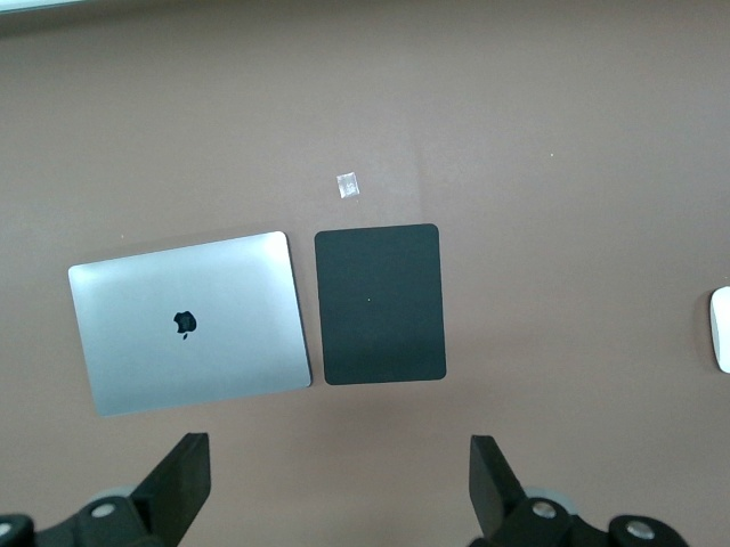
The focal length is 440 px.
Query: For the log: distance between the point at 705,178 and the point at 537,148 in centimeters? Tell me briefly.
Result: Around 21.5 centimeters, point to point.
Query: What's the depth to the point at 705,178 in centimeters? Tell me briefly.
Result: Roughly 55.7 centimeters from the viewpoint.
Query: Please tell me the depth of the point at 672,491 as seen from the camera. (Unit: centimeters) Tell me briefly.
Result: 58.8 centimeters, roughly.
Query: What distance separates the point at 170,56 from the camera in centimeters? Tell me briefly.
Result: Around 57.8 centimeters.
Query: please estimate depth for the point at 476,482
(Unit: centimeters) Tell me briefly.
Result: Depth: 14.1 centimeters.
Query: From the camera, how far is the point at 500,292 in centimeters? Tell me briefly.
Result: Roughly 58.0 centimeters from the viewpoint.
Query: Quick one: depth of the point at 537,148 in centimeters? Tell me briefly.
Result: Looks like 56.4 centimeters.
